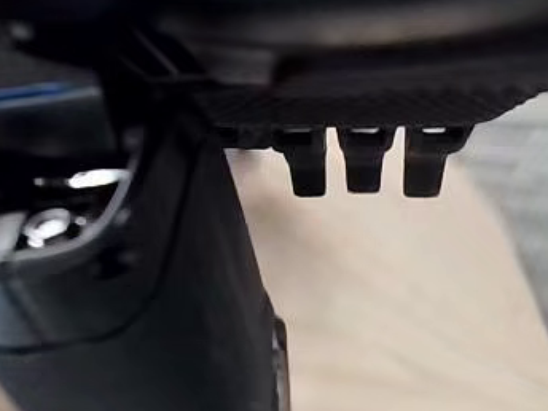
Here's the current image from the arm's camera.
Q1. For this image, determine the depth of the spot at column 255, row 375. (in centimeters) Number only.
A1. 7.2

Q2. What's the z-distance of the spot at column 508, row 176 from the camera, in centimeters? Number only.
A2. 85.3

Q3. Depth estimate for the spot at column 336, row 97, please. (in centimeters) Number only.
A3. 6.8

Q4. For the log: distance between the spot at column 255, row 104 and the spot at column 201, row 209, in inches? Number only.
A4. 0.7

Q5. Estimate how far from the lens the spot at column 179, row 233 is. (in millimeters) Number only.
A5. 56

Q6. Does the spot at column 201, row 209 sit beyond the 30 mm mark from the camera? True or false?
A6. True.

